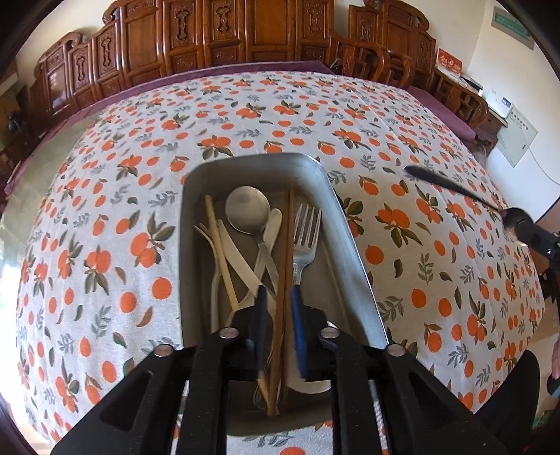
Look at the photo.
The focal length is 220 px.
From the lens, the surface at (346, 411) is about 4.1 centimeters away.
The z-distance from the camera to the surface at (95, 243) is 18.6 centimeters.
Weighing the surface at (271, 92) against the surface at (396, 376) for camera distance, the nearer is the surface at (396, 376).
